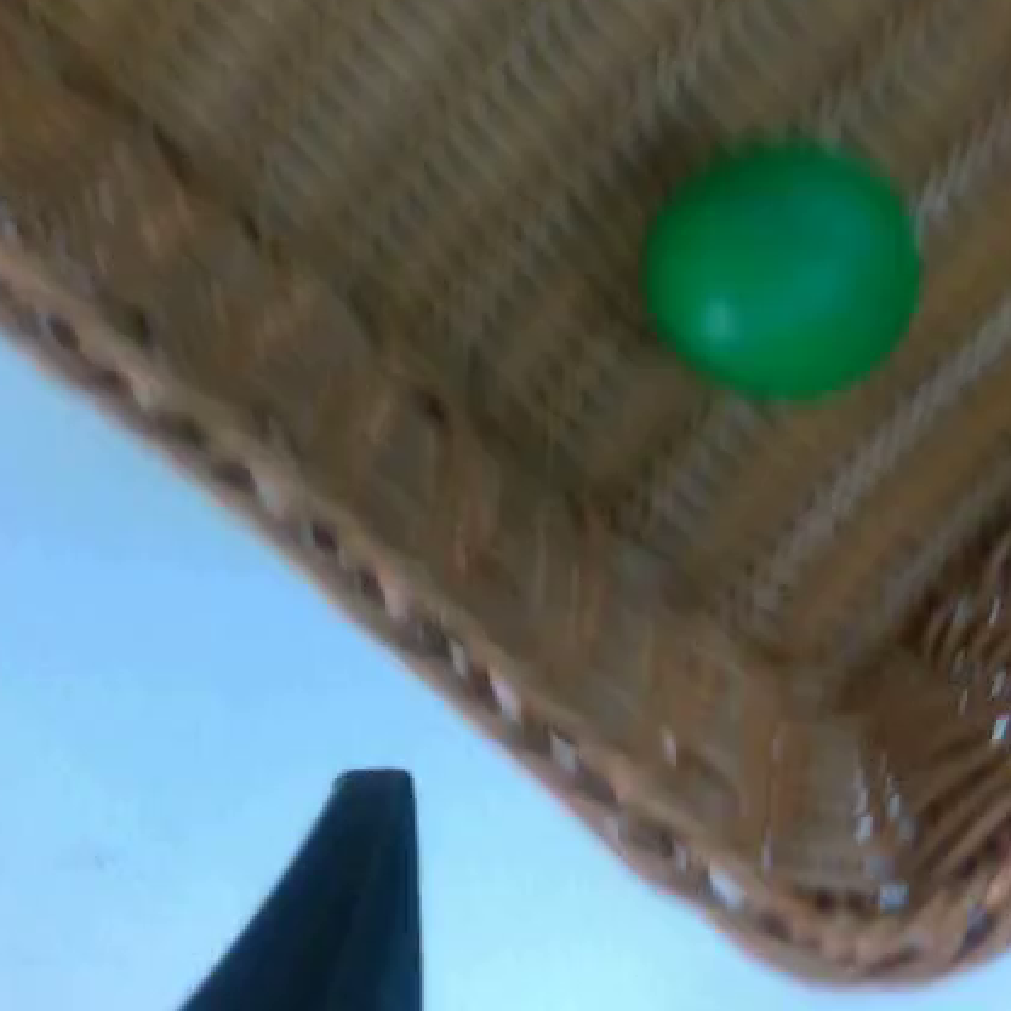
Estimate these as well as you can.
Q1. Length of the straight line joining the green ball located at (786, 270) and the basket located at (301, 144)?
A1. About 8.7 centimetres apart.

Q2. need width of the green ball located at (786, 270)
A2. roughly 4.4 centimetres

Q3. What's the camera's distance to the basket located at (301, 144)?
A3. Close to 26.2 centimetres.

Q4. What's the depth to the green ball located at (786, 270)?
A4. Estimated at 23.6 centimetres.

